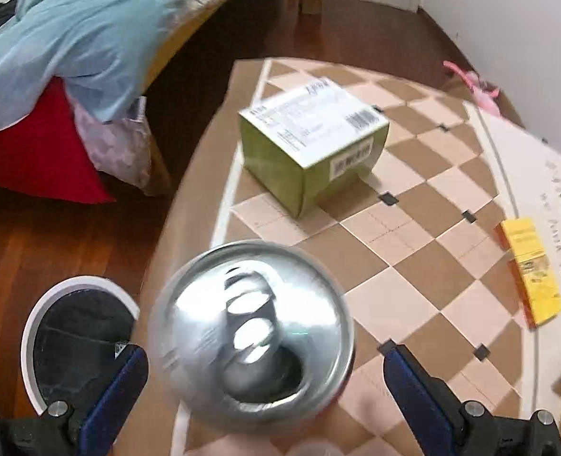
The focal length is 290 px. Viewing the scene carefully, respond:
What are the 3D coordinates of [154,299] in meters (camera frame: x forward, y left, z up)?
(0.178, 0.085, -0.047)

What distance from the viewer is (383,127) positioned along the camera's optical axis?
0.616ft

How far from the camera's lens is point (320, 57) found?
1.11 meters

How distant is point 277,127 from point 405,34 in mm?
1823

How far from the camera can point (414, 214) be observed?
0.721ft

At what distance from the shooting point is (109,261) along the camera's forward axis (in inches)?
25.21

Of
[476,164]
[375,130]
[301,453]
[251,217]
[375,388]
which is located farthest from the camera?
[476,164]

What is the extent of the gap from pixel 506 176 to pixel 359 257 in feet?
0.73

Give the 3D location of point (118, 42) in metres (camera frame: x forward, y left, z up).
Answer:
(0.299, 0.216, 0.267)

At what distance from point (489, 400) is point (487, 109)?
0.97m

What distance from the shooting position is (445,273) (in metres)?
0.20

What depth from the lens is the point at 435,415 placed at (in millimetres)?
65

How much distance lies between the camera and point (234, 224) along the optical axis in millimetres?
209

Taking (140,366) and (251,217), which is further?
(251,217)

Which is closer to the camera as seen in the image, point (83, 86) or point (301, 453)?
point (301, 453)

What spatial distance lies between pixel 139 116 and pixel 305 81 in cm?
28.2

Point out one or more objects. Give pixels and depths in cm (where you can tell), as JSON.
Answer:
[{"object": "green box", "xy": [310, 144], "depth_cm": 17.3}, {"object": "white-rimmed trash bin", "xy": [72, 349], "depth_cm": 38.6}, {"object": "red soda can", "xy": [253, 339]}, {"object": "checkered table", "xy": [400, 268], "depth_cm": 19.7}, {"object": "yellow packet", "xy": [531, 272]}, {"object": "bed", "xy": [38, 82]}]

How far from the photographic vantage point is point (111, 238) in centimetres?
66.9
